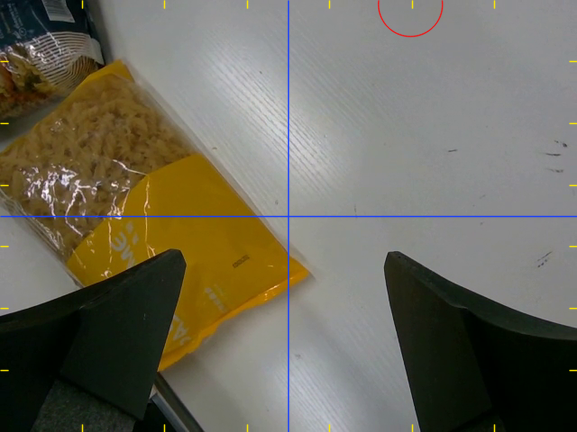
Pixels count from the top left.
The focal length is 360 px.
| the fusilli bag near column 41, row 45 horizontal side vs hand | left |
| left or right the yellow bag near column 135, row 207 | left |
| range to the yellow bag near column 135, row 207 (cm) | 28.7 |
